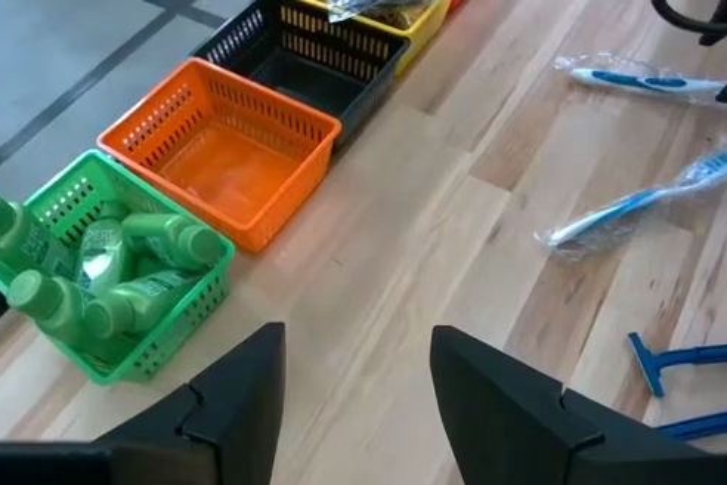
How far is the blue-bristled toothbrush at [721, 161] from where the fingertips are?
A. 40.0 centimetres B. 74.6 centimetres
A

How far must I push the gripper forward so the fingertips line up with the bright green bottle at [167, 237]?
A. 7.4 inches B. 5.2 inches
A

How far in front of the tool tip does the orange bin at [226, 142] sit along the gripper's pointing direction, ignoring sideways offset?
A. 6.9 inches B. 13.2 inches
B

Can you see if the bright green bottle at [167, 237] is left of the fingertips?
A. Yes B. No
A

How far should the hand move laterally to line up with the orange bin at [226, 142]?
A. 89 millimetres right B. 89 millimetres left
B

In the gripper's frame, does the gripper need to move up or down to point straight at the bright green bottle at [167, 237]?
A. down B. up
A

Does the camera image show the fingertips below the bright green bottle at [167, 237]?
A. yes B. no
A

